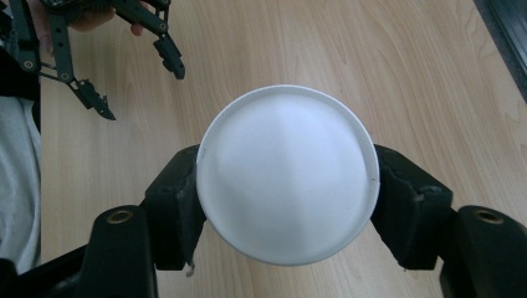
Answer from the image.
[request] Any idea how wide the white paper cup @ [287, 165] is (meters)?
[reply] 0.05 meters
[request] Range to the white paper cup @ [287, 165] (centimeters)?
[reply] 8 centimeters
